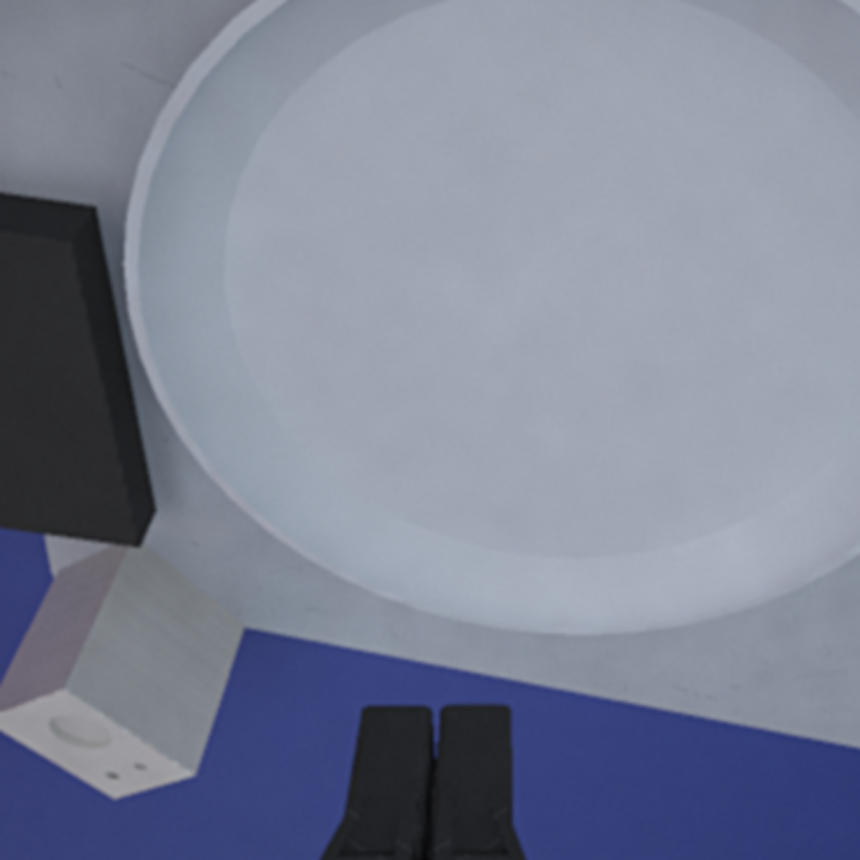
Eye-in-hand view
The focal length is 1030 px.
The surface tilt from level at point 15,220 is 89°.
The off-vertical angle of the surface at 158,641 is 0°.
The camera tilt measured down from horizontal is 47°.
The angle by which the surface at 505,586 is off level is 39°.
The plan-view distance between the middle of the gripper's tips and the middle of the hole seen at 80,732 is 9.4 inches.
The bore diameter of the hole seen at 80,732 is 0.9 inches.
